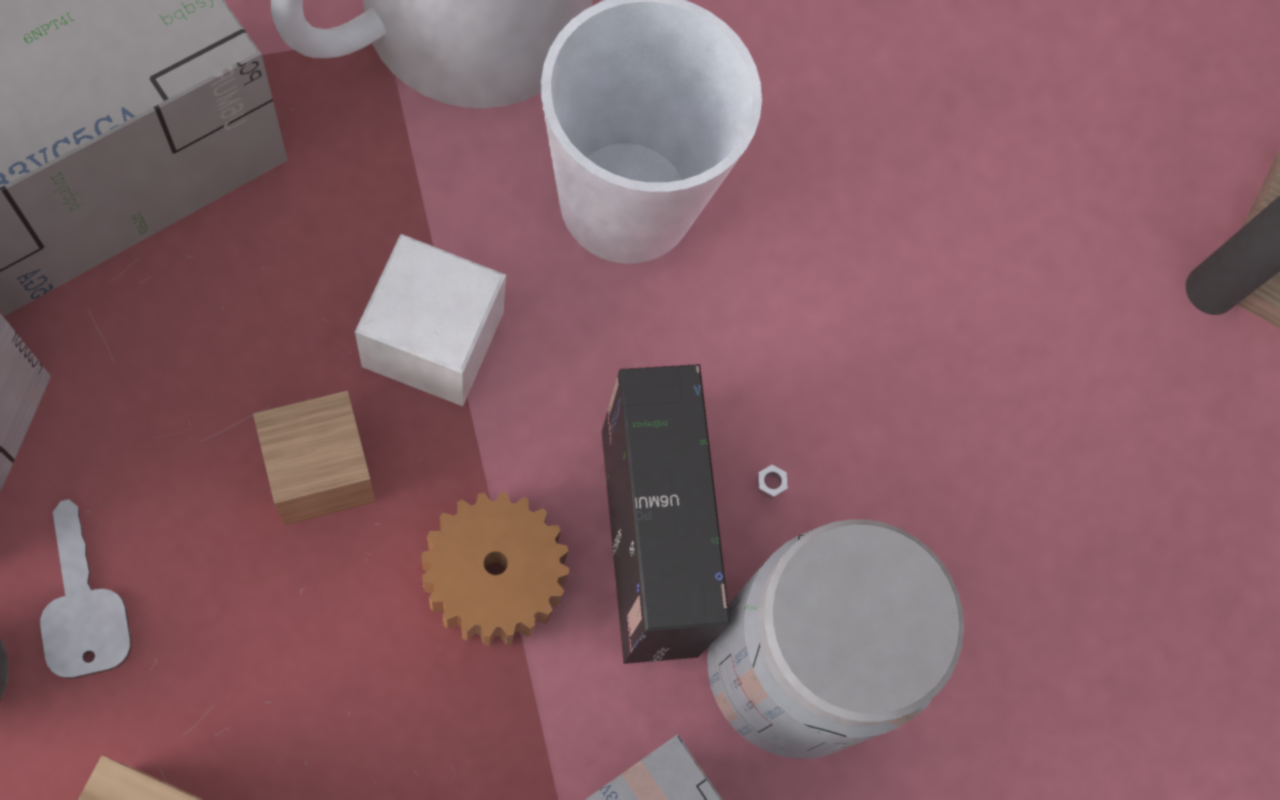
The block @ (431, 319) lies at roughly 50 centimeters from the camera.
The gear @ (484, 546) sits 50 centimeters from the camera.
Seen from the camera, of the nut @ (775, 473) and the surface at (854, 600) the further one is the nut @ (775, 473).
The box @ (663, 515) appears at a camera distance of 45 centimeters.
Between the box @ (663, 515) and the gear @ (484, 546), the distance is 7 centimeters.
